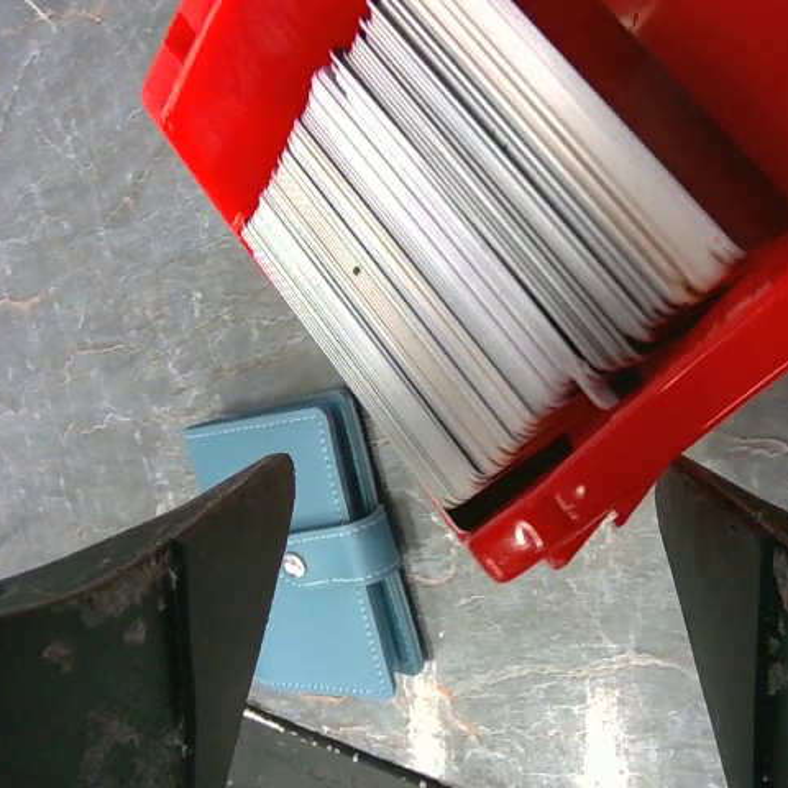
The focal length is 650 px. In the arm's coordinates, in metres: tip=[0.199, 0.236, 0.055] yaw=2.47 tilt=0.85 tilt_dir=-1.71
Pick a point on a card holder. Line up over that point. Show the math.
Card holder: at (340, 632)
Spot straight below the gripper: (472, 472)
Error right in the picture ≈ -0.071 m
Error up in the picture ≈ -0.077 m
Picture right, in the arm's axes = (cos(yaw), sin(yaw)) = (cos(2.47), sin(2.47)) = (-0.783, 0.622)
Picture up, in the arm's axes = (-sin(yaw), cos(yaw)) = (-0.622, -0.783)
Move = error right · picture right + error up · picture up = -0.071 · (-0.783, 0.622) + (-0.077) · (-0.622, -0.783) = (0.103, 0.016) m
Goal = tip + move = (0.199, 0.236) + (0.103, 0.016) = (0.302, 0.252) m
Distance to move = √(0.103² + 0.016²) = 0.104 m
Lined up already (within 0.02 m)? 0.104 ≥ 0.02, so no
